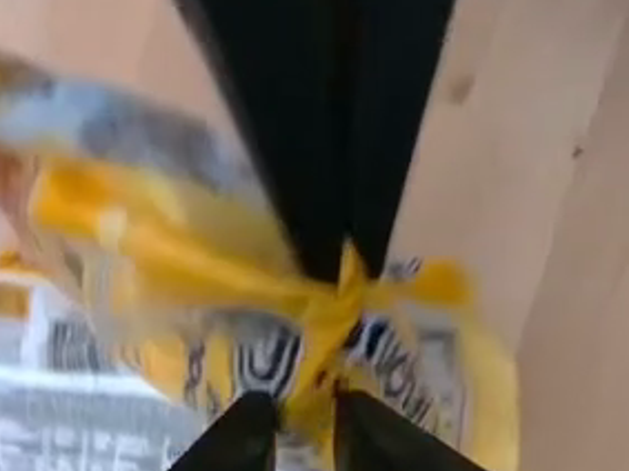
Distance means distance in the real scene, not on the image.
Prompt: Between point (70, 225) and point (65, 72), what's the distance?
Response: 23 cm.

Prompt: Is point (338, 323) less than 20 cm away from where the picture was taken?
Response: Yes.

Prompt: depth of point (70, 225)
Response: 11 cm.

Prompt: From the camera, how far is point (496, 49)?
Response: 30 cm.

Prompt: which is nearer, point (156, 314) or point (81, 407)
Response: Point (156, 314).

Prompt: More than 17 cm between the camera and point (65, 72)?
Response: Yes.

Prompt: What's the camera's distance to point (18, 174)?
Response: 11 cm.

